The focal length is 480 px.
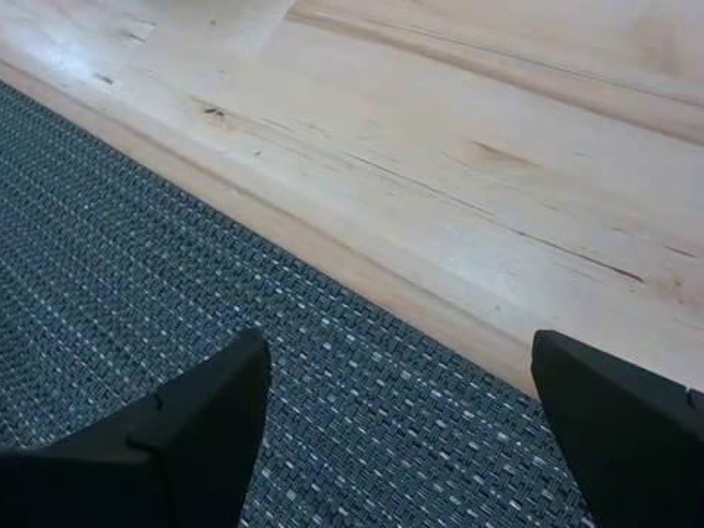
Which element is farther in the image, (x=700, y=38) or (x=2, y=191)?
(x=2, y=191)

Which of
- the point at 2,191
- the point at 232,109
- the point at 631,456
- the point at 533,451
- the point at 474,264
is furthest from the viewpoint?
the point at 2,191

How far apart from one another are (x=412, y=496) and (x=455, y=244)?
7.3cm

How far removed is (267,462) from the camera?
0.144 m

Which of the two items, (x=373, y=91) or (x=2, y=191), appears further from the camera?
(x=2, y=191)

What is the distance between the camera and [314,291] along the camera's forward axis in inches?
6.25

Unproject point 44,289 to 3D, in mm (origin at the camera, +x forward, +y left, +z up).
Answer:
(201, 128, -11)

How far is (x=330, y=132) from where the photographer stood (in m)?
0.179

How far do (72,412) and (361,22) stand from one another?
18.6cm

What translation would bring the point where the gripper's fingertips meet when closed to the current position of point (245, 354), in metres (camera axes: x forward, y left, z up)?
(-0.016, 0.033, 0.002)

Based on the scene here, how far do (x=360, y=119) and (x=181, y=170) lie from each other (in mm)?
78

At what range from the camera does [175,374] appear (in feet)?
0.543

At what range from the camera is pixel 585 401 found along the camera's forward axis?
85 millimetres

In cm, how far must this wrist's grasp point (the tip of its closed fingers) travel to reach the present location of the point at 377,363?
3.6

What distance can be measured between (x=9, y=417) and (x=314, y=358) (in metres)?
0.128

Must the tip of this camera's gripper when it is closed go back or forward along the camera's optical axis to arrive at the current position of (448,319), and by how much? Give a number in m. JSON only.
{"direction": "forward", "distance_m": 0.032}

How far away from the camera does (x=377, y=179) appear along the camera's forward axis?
0.544ft

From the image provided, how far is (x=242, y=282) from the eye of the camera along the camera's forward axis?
0.169m

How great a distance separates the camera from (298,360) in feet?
0.499

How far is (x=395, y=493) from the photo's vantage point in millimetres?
129

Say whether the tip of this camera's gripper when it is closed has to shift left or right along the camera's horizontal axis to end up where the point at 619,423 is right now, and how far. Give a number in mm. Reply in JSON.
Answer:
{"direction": "right", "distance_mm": 31}

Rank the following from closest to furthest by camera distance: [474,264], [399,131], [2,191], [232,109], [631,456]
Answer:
[631,456]
[474,264]
[399,131]
[232,109]
[2,191]

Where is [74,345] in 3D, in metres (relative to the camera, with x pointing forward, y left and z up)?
(0.185, 0.107, -0.031)

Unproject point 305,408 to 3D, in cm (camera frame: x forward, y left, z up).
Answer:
(14.6, 1.4, -4.4)

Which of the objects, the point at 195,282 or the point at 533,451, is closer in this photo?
the point at 533,451

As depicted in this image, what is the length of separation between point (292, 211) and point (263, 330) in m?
0.044

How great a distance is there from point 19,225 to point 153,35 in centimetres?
11.0
